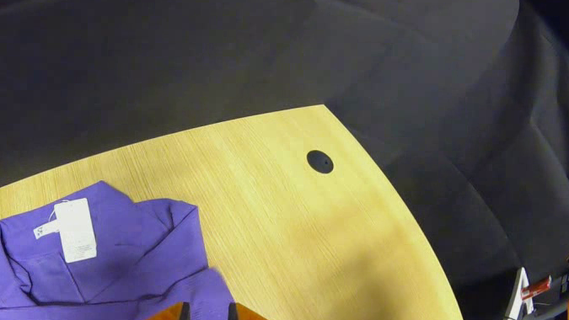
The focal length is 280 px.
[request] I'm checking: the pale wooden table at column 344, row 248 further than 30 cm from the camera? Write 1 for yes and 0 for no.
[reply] 1
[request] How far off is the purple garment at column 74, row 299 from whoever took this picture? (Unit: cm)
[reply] 20.8 cm
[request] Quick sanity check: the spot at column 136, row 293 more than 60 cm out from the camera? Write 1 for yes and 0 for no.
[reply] 0
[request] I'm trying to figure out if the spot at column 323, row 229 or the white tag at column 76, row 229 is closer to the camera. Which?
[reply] the white tag at column 76, row 229
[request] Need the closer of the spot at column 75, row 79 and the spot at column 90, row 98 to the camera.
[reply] the spot at column 75, row 79
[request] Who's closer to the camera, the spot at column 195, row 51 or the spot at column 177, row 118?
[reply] the spot at column 195, row 51
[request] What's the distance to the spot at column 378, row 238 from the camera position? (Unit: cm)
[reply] 46.9 cm
